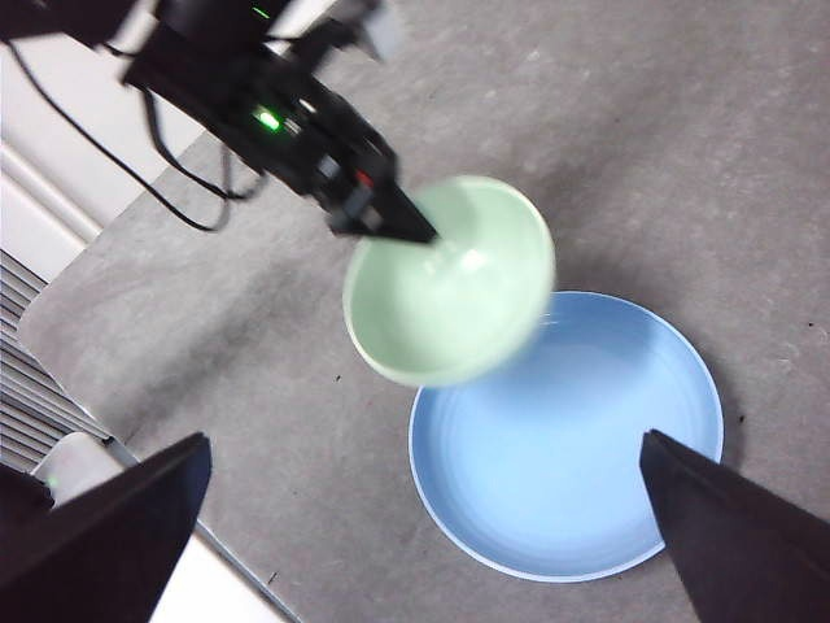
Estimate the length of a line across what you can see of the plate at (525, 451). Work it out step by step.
Actual size: about 19.1 cm
Opposite edges: (448, 535), (698, 356)
Size in the image = sqrt((698 - 448)^2 + (535 - 356)^2) = 307 px
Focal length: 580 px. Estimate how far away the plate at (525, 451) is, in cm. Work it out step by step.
Distance from the camera = focal length * actual size / size in the image = 580 * 19.1 / 307 = 36.1 cm
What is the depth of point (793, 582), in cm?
7.8
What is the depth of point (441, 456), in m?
0.405
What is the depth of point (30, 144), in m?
1.229
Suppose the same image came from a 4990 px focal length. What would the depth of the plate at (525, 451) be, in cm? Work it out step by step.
Distance from the camera = focal length * actual size / size in the image = 4990 * 19.1 / 307 = 310.5 cm
